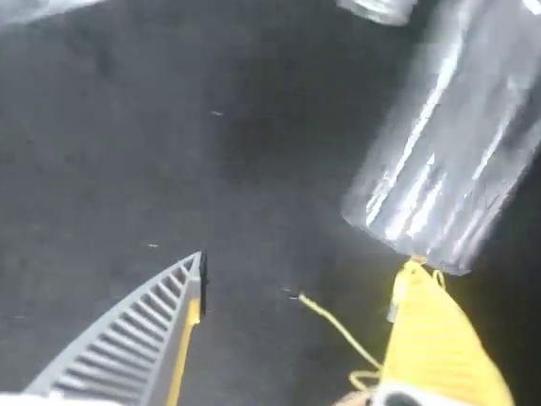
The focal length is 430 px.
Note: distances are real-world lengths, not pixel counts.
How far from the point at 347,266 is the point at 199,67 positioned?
0.303 feet

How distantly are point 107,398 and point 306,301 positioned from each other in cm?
10.4

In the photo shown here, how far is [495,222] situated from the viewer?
16.1 cm

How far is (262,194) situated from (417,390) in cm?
9.7

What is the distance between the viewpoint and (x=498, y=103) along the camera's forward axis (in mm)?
152

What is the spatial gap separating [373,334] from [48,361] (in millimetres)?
137

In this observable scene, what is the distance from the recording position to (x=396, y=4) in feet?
0.477

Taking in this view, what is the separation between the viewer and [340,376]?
0.177 m

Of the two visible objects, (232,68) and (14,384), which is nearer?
(232,68)

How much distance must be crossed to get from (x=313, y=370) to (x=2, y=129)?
15.4 centimetres

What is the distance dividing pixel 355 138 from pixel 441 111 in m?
0.030

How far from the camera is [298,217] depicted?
163 mm

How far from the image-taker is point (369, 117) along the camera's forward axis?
0.505 ft

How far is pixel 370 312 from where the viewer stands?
0.560 ft

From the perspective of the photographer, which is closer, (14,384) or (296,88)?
(296,88)

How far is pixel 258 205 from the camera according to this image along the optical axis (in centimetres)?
16.3

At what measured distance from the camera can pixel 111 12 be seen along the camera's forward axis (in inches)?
5.83

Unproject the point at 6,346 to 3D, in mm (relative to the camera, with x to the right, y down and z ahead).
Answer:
(-113, 62, 179)

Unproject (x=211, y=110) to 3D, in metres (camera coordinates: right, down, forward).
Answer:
(-0.021, -0.033, 0.155)

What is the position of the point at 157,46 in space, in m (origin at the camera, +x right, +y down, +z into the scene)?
(-0.040, -0.055, 0.150)
